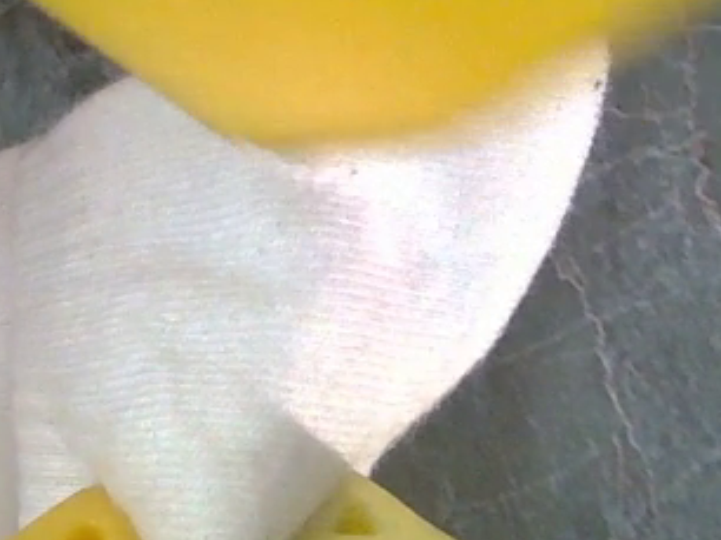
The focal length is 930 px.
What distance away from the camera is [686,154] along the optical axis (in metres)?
0.113

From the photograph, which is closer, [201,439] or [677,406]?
[201,439]

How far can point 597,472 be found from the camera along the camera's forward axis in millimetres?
111

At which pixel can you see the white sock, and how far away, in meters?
[253,312], 0.079 meters

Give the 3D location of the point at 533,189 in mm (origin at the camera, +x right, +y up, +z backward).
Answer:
(17, 8, -95)

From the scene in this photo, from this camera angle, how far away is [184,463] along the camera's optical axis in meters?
0.077

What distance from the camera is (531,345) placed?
11.2 centimetres

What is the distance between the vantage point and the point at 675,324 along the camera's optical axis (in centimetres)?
11.2

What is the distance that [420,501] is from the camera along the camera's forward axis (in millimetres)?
111

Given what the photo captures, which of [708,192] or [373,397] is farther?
[708,192]

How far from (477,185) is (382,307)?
1.6 centimetres

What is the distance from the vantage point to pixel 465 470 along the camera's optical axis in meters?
0.111

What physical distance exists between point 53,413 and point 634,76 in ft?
0.251

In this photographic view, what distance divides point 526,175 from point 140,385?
0.140 feet

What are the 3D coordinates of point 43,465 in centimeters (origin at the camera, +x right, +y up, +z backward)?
(-3.3, -2.0, -9.4)

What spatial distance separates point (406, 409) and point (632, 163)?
4.5 cm

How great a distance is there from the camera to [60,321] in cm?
8.9

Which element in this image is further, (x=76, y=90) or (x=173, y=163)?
(x=76, y=90)
